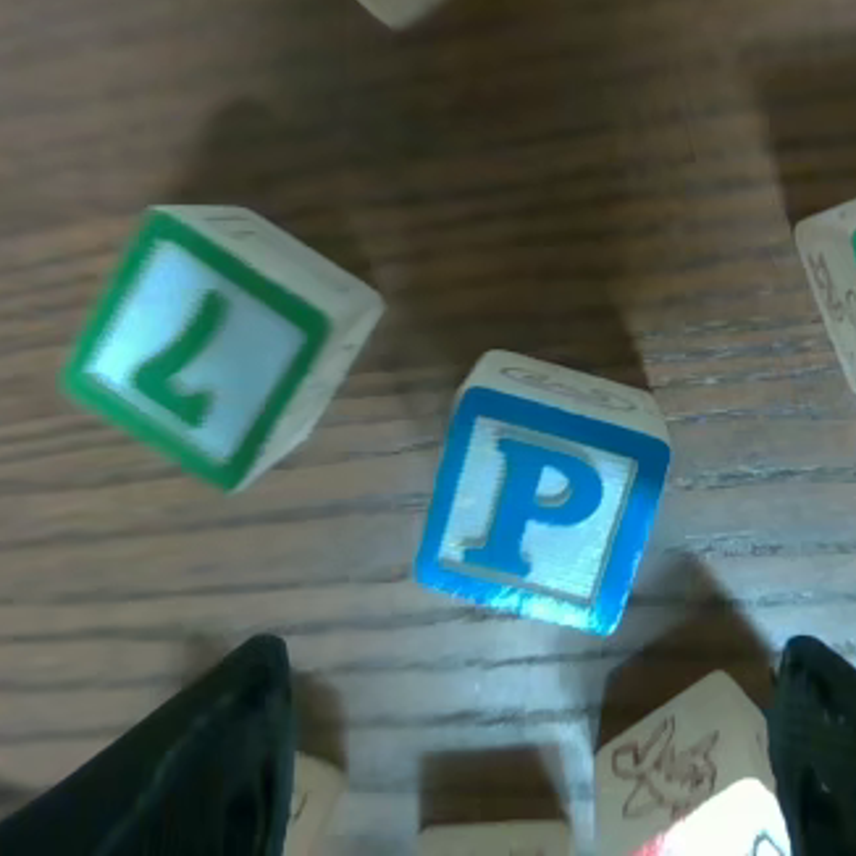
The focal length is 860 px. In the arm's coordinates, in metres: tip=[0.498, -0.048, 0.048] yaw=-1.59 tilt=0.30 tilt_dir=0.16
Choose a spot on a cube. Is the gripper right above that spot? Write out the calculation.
Cube: at (229, 329)
Spot straight below the gripper: (524, 599)
Gap right in the image ≈ -0.040 m
Gap up in the image ≈ 0.037 m
Image right, in the arm's axes = (cos(yaw), sin(yaw)) = (cos(-1.59), sin(-1.59)) = (-0.019, -1.000)
Image up, in the arm's axes = (-sin(yaw), cos(yaw)) = (1.000, -0.019)
Move = gap right × image right + gap up × image up = -0.040 × (-0.019, -1.000) + 0.037 × (1.000, -0.019) = (0.038, 0.039) m
Target = tip + move = (0.498, -0.048) + (0.038, 0.039) = (0.536, -0.009) m
Length of the move = √(0.038² + 0.039²) = 0.054 m
Lined up (within 0.02 m)? 0.054 ≥ 0.02, so no
